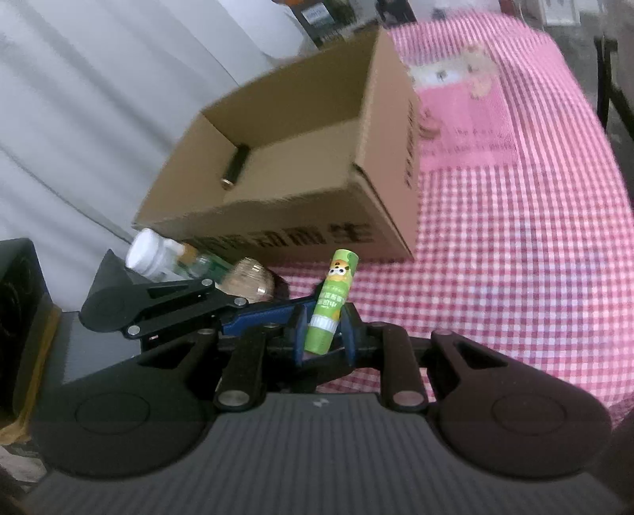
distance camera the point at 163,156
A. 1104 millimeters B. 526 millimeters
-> A
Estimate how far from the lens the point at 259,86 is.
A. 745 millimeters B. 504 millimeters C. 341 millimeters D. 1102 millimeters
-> C
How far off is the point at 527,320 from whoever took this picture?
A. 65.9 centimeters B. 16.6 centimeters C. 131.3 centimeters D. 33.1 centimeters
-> B
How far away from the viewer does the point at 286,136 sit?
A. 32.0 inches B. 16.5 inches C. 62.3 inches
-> B
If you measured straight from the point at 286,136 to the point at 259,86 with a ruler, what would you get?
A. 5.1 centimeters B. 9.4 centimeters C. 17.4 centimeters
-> B
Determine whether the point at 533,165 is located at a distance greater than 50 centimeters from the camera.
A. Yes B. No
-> B
